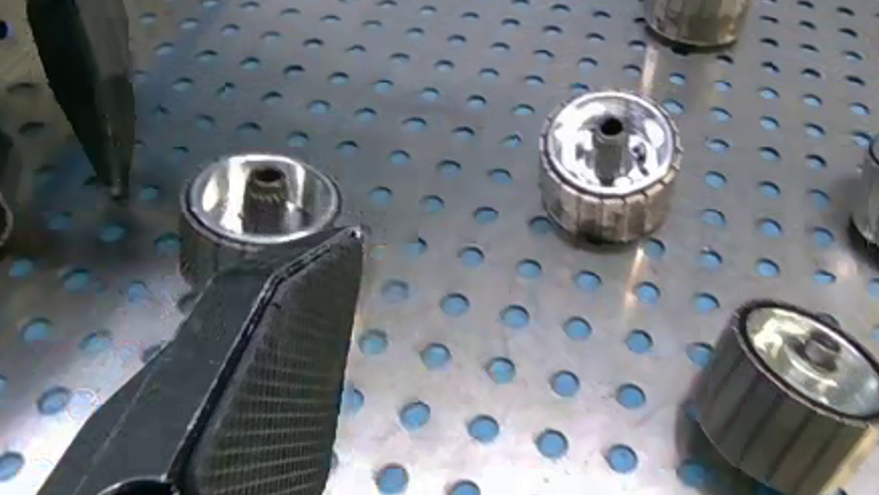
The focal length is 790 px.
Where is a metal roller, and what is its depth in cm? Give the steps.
Location: (795, 401)
Edges: (743, 469), (836, 330)
Apparent size = sqrt((836 - 743)**2 + (469 - 330)**2) = 167 px
True size ~ 3.5 cm
Depth = focal length * true size / apparent size = 790 * 3.5 / 167 = 16.6 cm
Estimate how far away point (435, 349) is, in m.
0.185
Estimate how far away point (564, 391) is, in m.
0.179
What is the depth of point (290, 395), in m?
0.076
